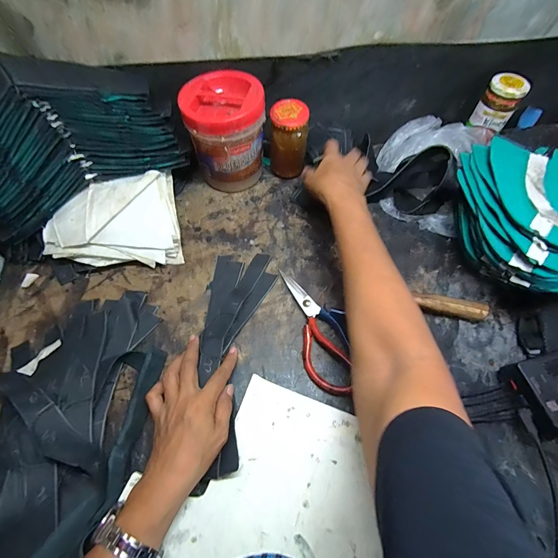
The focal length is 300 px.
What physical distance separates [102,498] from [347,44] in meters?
0.674

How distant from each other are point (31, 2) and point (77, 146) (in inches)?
6.78

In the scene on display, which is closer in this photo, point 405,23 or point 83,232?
point 83,232

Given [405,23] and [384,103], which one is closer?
[405,23]

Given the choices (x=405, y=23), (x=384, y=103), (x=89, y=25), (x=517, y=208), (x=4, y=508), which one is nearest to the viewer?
(x=4, y=508)

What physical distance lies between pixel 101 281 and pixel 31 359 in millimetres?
128

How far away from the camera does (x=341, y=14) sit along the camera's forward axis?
0.430 m

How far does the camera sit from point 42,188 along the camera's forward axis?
0.402m

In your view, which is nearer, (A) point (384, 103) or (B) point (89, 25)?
(B) point (89, 25)

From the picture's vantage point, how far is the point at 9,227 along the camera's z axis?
16.17 inches

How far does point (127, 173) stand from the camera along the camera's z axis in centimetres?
44.6

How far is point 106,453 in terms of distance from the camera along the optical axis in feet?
1.096

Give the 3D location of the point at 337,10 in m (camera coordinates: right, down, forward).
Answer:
(0.083, -0.382, 0.425)

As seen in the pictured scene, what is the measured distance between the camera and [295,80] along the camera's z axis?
1.577 feet

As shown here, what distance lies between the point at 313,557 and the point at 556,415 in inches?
11.45

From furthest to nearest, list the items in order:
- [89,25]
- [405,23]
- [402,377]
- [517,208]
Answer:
[405,23]
[89,25]
[517,208]
[402,377]

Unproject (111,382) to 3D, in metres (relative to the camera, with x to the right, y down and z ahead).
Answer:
(-0.202, 0.125, 0.360)

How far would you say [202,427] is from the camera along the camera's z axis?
0.302 m

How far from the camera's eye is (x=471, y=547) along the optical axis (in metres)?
0.143

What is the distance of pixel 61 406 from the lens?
32.7 centimetres

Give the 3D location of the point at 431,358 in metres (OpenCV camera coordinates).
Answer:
(0.134, 0.070, 0.262)

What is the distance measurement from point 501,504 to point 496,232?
0.305 meters

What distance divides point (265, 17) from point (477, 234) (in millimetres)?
417
